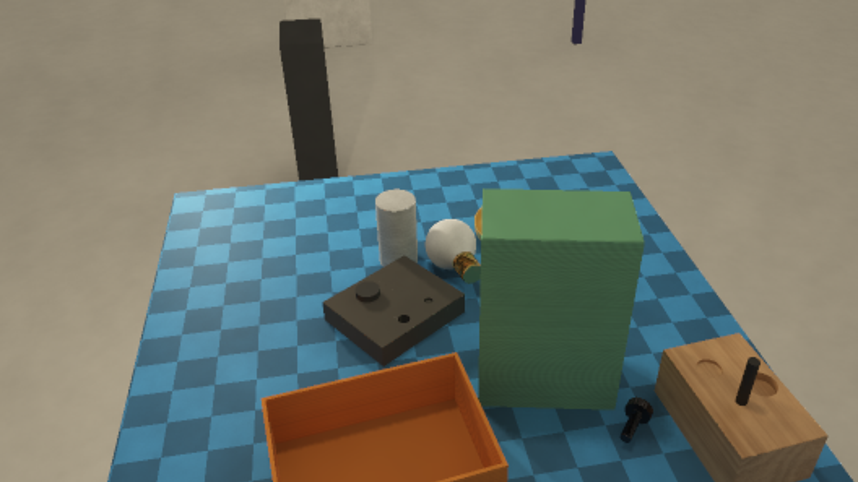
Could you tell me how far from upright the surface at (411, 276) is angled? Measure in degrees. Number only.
90

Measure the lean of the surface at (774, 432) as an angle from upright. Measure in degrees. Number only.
90

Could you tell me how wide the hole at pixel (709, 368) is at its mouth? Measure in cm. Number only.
2.2

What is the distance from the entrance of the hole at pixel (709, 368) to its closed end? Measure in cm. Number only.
0.3

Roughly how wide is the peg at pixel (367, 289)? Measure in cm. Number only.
2.5

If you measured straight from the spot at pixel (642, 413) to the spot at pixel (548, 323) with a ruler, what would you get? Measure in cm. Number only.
12.7

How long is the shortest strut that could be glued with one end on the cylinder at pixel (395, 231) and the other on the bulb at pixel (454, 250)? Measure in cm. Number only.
1.0

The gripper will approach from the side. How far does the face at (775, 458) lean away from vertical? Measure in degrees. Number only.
1

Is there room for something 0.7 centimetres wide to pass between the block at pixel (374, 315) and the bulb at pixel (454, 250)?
yes

